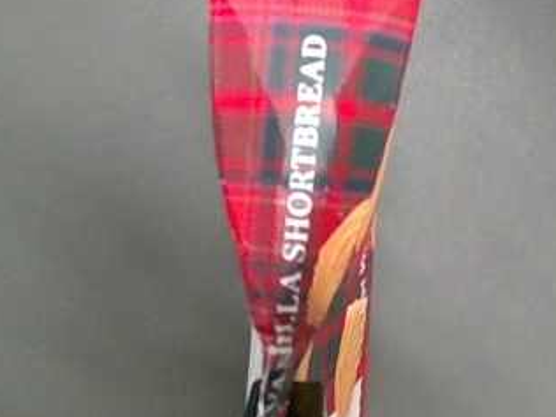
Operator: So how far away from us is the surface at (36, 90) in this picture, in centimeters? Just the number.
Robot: 32.6
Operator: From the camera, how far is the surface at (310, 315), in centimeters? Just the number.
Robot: 13.4
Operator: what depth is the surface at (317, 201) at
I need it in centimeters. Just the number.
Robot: 13.0
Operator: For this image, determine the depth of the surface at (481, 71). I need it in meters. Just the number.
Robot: 0.311
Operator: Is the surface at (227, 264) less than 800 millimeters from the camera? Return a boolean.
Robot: true
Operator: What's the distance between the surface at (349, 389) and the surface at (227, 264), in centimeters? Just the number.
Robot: 17.9
